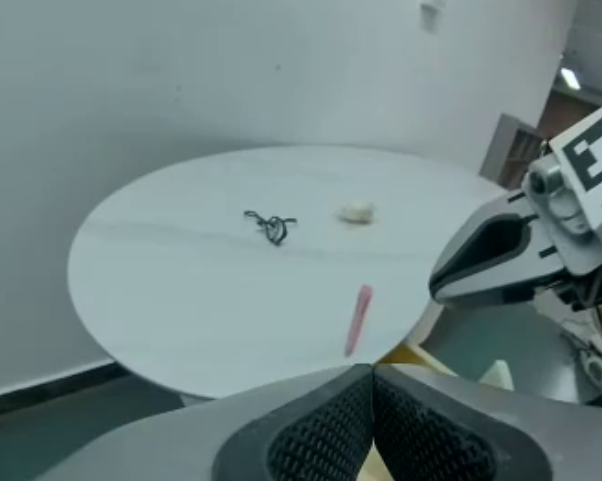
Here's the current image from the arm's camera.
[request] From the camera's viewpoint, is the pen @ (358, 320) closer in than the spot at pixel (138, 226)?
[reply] Yes
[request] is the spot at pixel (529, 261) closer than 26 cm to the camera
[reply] Yes
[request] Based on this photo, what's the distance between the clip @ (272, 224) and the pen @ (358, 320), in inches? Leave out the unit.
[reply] 8.3
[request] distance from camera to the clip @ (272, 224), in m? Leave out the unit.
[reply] 0.440
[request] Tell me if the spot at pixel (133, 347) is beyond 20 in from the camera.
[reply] No
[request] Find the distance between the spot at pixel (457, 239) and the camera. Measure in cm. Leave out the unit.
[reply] 21.7
